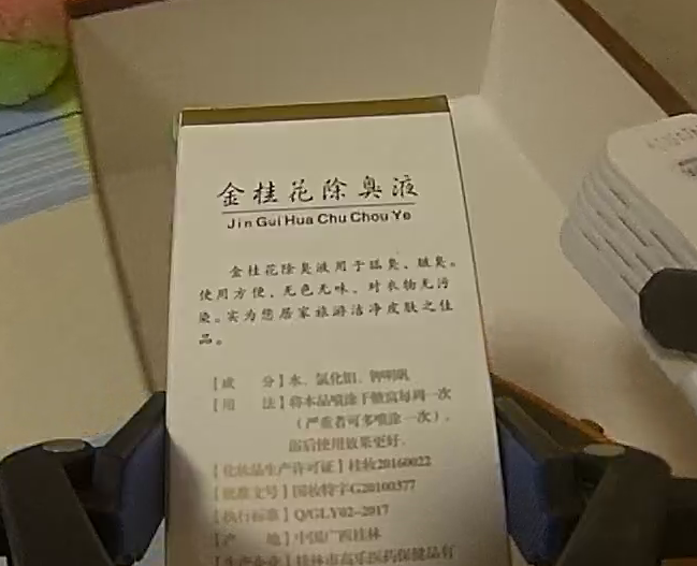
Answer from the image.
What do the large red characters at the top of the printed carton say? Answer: The characters are black, not red.
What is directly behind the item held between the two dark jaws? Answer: An open box with a pale interior.
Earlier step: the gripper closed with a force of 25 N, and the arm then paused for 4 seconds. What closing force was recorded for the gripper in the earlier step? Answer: The recorded closing force was 25 N.
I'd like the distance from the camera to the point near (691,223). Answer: 180 millimeters
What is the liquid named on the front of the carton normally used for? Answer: Reducing body odour.
